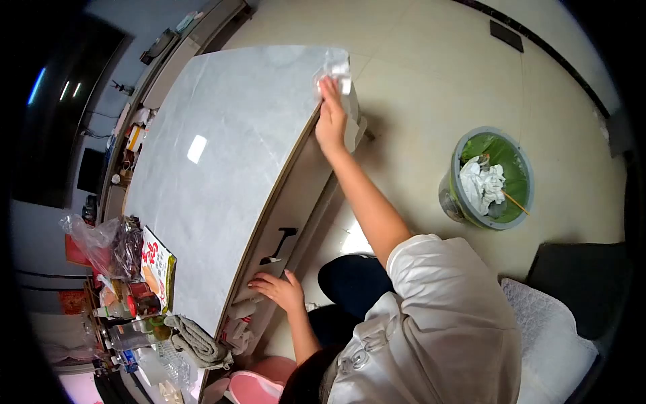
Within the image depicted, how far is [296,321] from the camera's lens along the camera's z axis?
414 millimetres

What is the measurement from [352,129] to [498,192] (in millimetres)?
452

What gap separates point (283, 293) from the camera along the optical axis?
0.449m

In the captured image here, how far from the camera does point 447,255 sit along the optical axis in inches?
8.64

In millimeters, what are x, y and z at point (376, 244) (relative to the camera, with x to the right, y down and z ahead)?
(90, 58, 350)

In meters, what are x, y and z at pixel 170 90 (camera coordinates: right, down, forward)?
(-0.635, -0.495, 0.562)

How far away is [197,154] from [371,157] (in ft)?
2.044

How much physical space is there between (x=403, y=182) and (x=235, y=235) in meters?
0.619

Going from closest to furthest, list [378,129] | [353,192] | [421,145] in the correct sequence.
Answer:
[353,192] → [421,145] → [378,129]

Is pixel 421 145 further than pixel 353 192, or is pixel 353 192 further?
pixel 421 145

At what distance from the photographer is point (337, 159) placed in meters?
0.346

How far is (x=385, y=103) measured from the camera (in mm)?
743

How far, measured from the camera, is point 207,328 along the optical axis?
1.204 ft

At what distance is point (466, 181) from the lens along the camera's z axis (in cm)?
45.8

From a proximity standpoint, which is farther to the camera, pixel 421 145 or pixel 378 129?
pixel 378 129

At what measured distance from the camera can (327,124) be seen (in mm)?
326

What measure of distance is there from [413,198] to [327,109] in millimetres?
523

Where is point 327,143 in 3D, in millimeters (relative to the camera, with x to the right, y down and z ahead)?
(5, -115, 339)

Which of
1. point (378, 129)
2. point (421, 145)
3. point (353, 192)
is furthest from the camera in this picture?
point (378, 129)

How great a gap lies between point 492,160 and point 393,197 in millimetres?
399

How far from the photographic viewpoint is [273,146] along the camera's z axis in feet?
1.131

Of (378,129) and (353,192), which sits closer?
(353,192)

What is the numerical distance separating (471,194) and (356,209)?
383 millimetres
